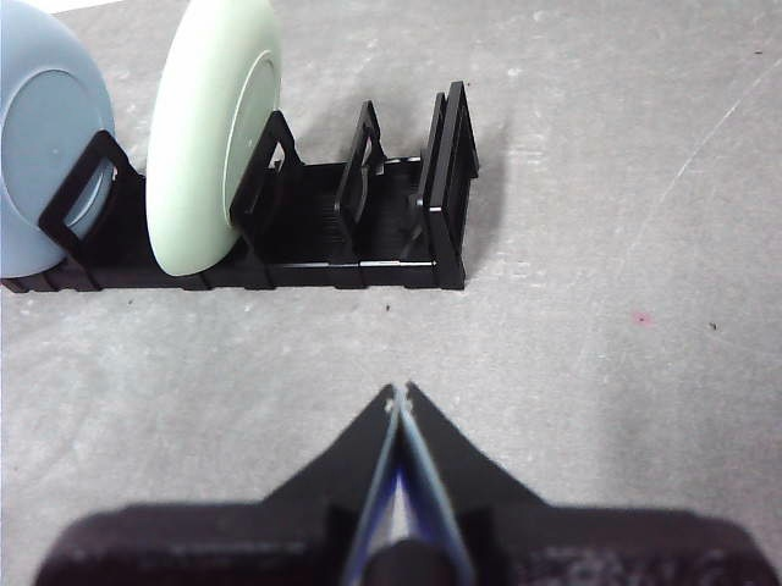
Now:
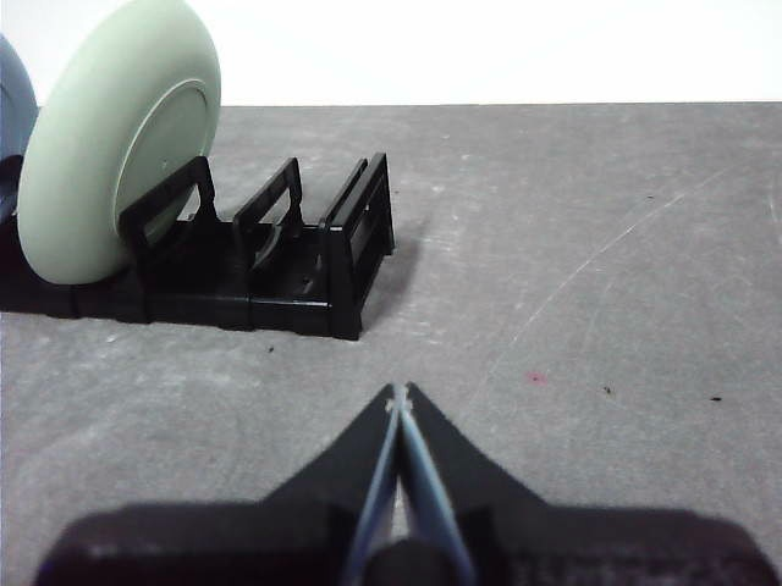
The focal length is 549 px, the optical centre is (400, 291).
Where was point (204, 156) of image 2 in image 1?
[278, 110]
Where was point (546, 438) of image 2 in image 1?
[656, 385]
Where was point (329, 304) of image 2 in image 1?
[433, 262]
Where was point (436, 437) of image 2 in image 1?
on the gripper
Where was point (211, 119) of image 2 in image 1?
[277, 74]
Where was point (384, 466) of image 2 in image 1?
on the gripper
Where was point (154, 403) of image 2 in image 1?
[305, 374]
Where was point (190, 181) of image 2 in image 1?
[272, 143]
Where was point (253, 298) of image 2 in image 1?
[362, 262]
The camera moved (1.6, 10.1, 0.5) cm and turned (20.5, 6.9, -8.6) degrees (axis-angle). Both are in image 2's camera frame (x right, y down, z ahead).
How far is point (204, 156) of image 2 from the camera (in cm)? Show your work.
In image 1: (278, 110)
Lens distortion: small
With the camera's turn undone = (278, 110) rotated by (-20.5, -6.9, 8.6) degrees = (229, 289)
Parallax in y = 289 − 156 = 133 px
Pixels from centre = 289 − 291 = -2 px
Depth = (focal length × move down − pixels from centre × move ahead) / parallax = (549 × 10.1 − (-2) × 0.5) / 133 = (5544.9 − (-1)) / 133 = 5545.9 / 133 = 41.7 cm
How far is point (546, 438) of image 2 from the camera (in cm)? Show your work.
In image 1: (656, 385)
Lens distortion: small
With the camera's turn undone = (656, 385) rotated by (-20.5, -6.9, 8.6) degrees = (576, 638)
Parallax in y = 638 − 438 = 200 px
Pixels from centre = 638 − 291 = 347 px
Depth = (focal length × move down − pixels from centre × move ahead) / parallax = (549 × 10.1 − 347 × 0.5) / 200 = (5544.9 − 173.5) / 200 = 5371.4 / 200 = 26.9 cm
